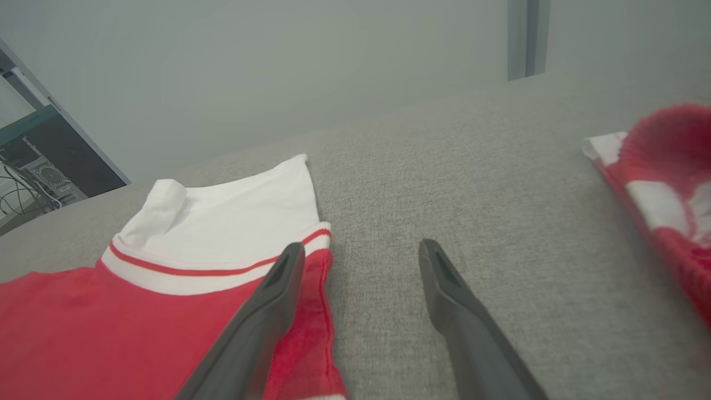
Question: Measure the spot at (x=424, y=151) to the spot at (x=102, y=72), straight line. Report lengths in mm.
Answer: 645

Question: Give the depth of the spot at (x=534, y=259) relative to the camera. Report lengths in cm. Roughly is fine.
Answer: 12

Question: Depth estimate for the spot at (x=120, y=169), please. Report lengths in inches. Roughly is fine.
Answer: 27

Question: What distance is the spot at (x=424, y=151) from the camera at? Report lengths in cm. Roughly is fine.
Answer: 21

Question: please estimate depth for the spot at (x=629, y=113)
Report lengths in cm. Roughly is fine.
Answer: 17

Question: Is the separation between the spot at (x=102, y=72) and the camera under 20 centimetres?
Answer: no

